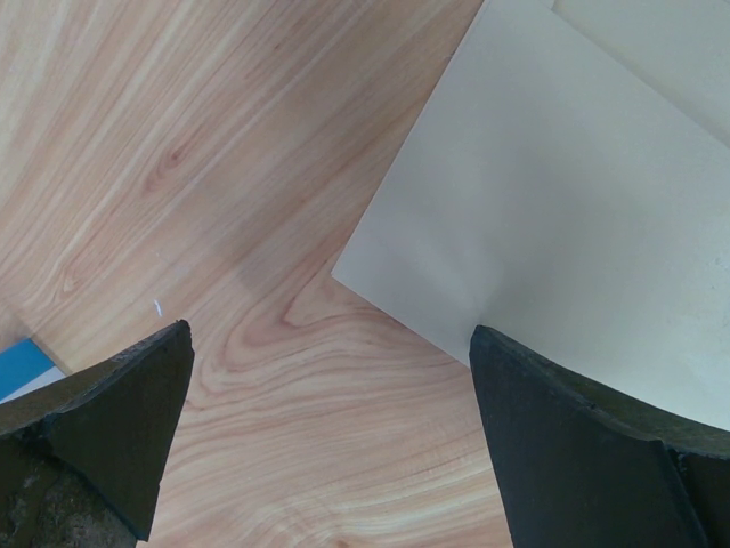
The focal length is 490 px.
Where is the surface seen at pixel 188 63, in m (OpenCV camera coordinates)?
(-0.055, -0.065, 0.149)

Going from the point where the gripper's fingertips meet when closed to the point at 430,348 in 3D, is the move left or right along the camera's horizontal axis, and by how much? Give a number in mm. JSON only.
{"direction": "right", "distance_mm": 31}

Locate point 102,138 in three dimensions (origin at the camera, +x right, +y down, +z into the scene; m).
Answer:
(-0.094, -0.048, 0.170)

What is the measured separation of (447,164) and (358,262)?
41 mm

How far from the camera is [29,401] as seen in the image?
0.272 ft

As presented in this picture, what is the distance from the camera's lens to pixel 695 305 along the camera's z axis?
130 millimetres

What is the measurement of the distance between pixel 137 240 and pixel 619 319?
0.541 ft

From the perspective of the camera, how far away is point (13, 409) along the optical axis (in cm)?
7.8

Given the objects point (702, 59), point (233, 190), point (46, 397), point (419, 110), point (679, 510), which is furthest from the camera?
point (233, 190)

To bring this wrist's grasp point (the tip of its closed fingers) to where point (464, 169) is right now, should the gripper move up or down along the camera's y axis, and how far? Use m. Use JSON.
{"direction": "up", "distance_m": 0.047}

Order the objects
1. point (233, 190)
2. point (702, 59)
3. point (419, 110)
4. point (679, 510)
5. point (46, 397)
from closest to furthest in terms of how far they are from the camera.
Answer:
point (679, 510) < point (46, 397) < point (702, 59) < point (419, 110) < point (233, 190)

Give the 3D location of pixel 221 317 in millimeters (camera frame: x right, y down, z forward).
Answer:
(-55, 17, 185)

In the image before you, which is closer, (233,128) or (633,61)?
(633,61)

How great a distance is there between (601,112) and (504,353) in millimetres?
62

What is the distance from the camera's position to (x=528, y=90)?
124 millimetres

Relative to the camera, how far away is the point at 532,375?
4.24 inches

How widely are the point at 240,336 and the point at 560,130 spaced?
5.04 inches

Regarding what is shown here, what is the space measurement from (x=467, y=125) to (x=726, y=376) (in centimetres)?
9.5

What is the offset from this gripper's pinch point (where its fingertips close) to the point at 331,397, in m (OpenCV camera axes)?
(-0.002, 0.027, 0.034)

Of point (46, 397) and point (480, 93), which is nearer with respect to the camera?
point (46, 397)

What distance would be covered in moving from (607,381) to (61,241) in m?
0.207

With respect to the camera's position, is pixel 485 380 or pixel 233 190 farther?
pixel 233 190

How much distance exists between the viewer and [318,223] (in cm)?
15.6

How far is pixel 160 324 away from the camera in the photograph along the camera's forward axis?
0.646ft

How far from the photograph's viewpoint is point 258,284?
173mm

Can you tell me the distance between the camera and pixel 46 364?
0.744 feet

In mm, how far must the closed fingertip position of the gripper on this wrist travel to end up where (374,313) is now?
20
